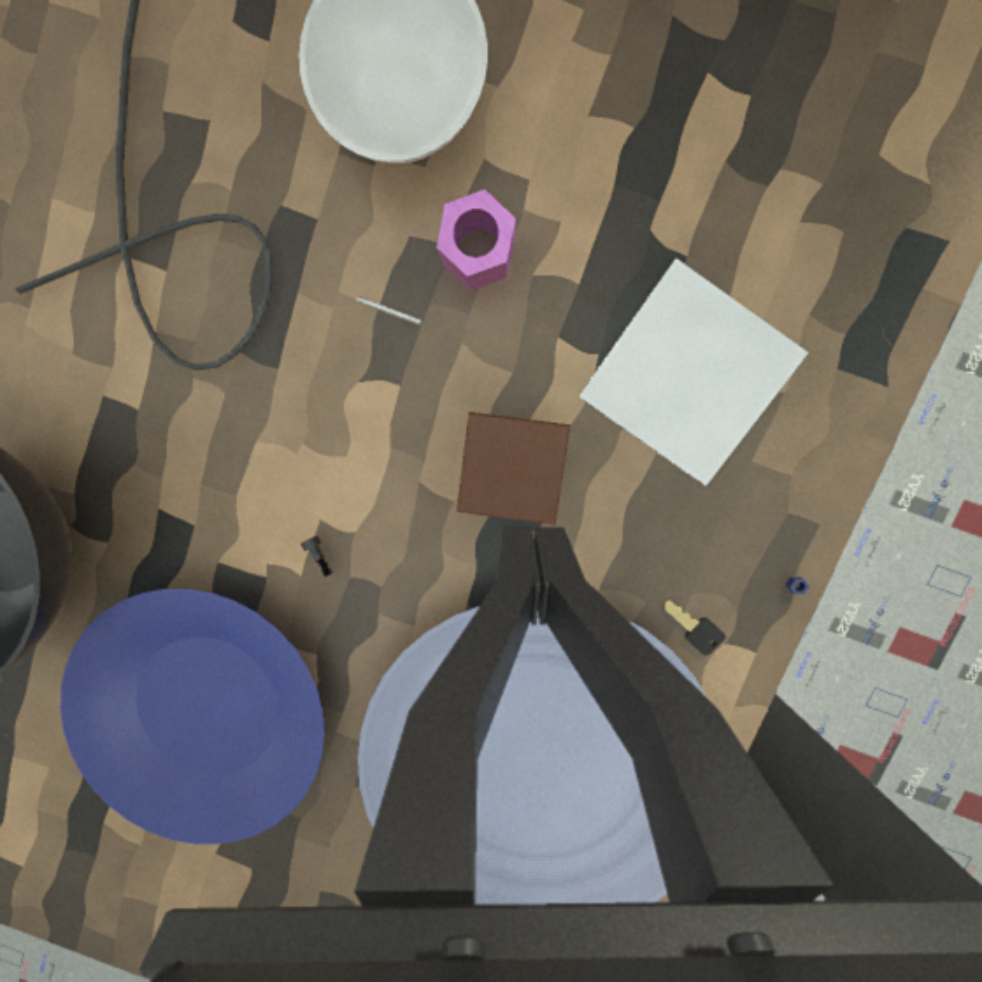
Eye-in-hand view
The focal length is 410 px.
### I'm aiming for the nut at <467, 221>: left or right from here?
For the nut at <467, 221>, it's left.

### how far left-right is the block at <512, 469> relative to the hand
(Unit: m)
Roughly 0.001 m left for the block at <512, 469>.

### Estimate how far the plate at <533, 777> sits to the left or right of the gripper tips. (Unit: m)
Around 0.016 m right.

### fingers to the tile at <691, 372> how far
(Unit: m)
Approximately 0.173 m.

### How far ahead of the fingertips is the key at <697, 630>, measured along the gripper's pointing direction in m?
0.067 m or so.

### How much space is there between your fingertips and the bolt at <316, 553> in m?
Roughly 0.176 m.

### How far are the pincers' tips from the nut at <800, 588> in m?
Around 0.216 m to the nut at <800, 588>.

